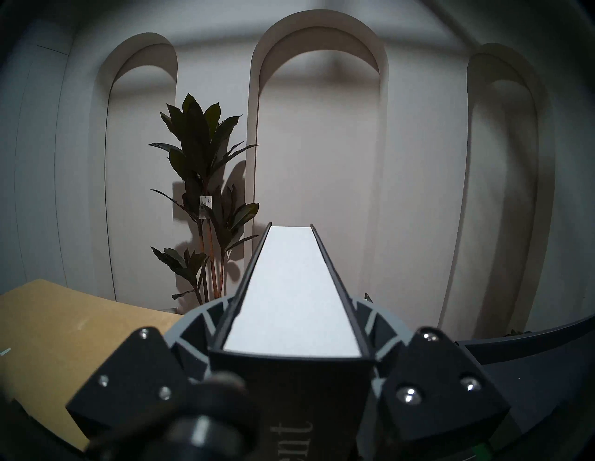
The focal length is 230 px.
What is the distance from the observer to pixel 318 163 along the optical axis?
1.472 m

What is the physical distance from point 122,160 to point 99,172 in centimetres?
22.7

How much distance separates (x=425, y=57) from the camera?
1115mm

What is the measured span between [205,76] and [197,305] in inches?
58.62

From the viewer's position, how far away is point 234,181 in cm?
135.4

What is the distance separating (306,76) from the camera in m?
1.387

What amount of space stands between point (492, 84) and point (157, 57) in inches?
96.86

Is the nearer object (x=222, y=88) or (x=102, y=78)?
(x=222, y=88)

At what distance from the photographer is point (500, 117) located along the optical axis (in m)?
1.273

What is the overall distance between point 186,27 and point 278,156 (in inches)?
41.72

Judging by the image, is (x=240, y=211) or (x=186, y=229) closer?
(x=240, y=211)

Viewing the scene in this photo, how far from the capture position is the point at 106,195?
5.529 feet

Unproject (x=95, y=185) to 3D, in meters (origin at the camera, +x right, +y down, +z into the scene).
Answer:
(-1.562, -0.349, 1.572)

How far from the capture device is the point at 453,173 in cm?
120.8

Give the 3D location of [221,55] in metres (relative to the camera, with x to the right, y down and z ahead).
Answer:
(-0.430, -1.052, 1.234)

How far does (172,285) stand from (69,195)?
113.0 centimetres

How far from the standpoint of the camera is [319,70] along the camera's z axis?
137.1 cm

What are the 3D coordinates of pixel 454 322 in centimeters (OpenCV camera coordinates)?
(122.4, 70.6, 153.5)

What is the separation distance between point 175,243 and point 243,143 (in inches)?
31.63

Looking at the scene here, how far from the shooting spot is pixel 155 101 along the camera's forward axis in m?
1.509

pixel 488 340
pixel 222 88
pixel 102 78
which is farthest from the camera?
pixel 102 78

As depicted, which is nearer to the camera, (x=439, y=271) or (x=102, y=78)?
(x=439, y=271)

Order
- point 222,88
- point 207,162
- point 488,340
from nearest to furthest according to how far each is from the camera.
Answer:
point 488,340 → point 207,162 → point 222,88
